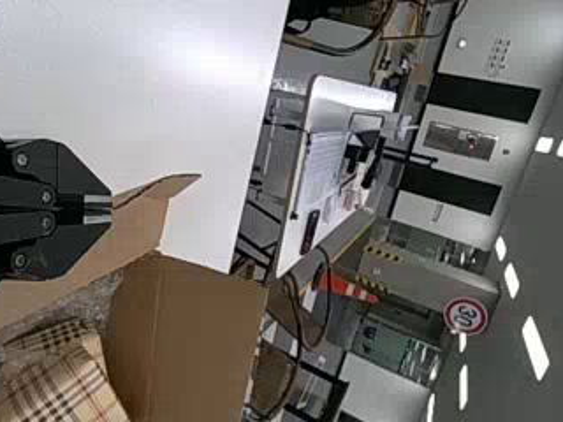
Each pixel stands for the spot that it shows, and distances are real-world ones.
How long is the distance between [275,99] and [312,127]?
1.333 metres

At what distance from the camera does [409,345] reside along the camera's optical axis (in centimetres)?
971.5

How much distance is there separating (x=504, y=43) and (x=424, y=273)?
5117 mm

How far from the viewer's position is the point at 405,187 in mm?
9558

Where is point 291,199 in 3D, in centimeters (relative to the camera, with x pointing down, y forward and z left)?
(-3.2, 105.4, -2.5)

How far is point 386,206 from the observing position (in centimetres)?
977.6

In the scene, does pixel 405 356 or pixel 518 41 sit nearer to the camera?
pixel 518 41

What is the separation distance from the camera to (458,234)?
928.8 centimetres

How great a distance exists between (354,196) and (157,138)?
4.407ft

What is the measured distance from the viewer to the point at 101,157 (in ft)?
1.001

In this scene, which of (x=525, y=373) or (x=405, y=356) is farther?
(x=405, y=356)

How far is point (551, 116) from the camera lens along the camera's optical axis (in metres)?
7.882

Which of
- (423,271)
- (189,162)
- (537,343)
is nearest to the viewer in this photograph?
(189,162)

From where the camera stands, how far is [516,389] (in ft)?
15.925

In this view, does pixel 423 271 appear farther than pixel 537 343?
Yes

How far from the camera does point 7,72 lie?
0.730ft

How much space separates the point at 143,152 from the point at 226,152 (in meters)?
0.139

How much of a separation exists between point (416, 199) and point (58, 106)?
9.895 metres

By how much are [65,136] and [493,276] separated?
9.179 meters

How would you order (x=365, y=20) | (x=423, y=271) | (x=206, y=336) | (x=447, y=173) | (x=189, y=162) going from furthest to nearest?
(x=447, y=173) > (x=423, y=271) > (x=365, y=20) > (x=189, y=162) > (x=206, y=336)

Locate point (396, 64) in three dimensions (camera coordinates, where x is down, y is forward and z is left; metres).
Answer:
(-1.818, 4.745, -1.418)

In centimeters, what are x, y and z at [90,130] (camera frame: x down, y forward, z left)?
(-6.2, 28.8, 14.8)

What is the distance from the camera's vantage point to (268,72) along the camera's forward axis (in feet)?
1.628
